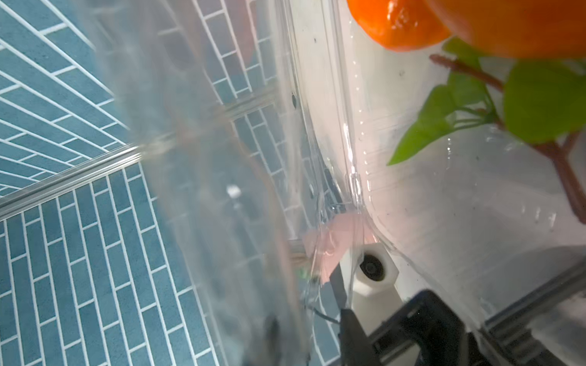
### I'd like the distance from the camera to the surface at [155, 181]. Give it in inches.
Looks like 25.0 inches.

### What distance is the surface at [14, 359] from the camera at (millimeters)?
The camera is 578 millimeters from the surface at [14, 359].

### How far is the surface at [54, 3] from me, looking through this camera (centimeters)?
That's 32.3 centimeters.

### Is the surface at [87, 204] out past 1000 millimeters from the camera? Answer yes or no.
no

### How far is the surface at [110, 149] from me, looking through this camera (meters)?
It's roughly 0.623 meters from the lens.

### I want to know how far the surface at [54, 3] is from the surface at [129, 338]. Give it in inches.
It's about 22.7 inches.

